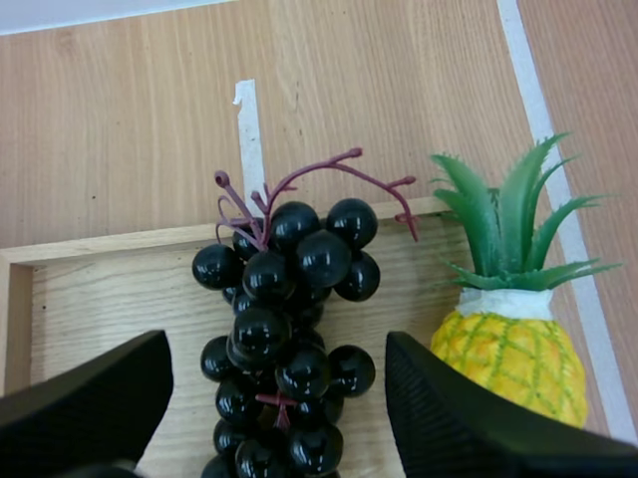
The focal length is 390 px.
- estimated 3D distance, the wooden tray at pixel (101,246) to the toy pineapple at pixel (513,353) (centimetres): 19.0
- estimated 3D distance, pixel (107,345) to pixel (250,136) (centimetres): 13.6
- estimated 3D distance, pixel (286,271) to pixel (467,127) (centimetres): 14.2
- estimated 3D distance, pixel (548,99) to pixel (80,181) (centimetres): 27.5
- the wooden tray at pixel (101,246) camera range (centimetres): 19.3
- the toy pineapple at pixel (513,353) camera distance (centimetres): 13.4
